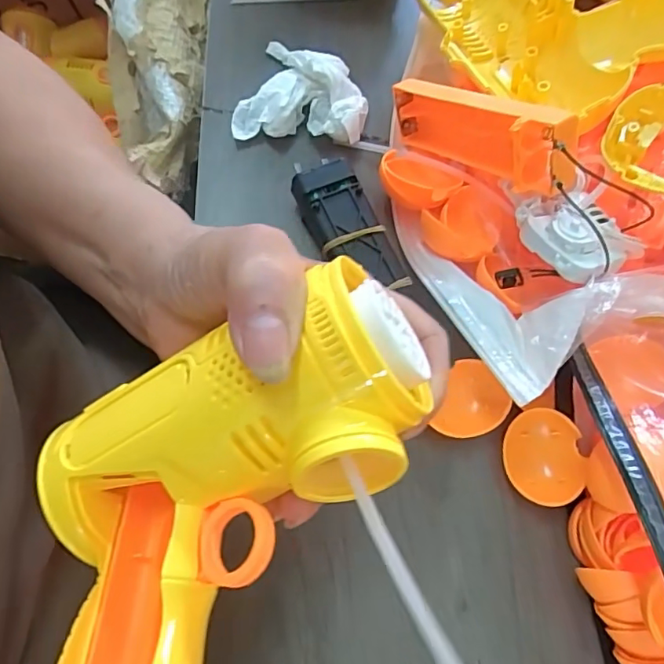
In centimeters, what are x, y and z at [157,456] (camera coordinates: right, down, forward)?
(-5.2, 3.7, 16.1)

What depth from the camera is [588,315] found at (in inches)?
8.80

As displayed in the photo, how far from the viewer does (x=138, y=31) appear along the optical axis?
331 millimetres

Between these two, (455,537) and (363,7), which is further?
(363,7)

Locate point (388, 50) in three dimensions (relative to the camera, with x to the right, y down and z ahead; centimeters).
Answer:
(3.6, -17.9, 34.4)

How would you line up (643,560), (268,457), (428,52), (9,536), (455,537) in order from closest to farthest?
1. (268,457)
2. (9,536)
3. (643,560)
4. (455,537)
5. (428,52)

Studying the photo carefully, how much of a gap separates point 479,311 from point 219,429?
0.471ft

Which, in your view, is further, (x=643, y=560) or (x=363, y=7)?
(x=363, y=7)

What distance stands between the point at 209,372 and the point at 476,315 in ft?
0.453

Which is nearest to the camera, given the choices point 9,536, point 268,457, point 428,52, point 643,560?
point 268,457

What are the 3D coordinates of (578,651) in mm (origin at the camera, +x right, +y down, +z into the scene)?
(107, 139, 235)

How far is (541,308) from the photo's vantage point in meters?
0.245

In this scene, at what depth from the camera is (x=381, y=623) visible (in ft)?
0.761

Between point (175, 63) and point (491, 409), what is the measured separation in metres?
0.271

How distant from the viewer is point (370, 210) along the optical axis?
0.280m

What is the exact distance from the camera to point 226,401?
0.155 meters

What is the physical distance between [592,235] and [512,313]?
48 millimetres

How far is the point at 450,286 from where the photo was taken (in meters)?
0.261

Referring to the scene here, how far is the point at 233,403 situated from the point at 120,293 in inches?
3.68

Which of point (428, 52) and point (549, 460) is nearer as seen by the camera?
point (549, 460)

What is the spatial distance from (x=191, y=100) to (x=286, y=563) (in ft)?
0.877

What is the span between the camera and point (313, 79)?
308mm

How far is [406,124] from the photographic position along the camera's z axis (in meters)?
0.309
